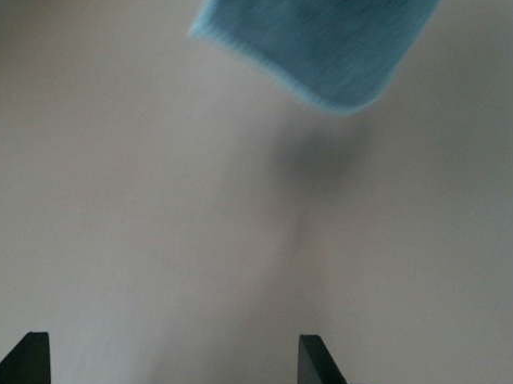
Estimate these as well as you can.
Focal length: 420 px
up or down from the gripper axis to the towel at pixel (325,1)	up
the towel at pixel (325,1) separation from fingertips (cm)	20
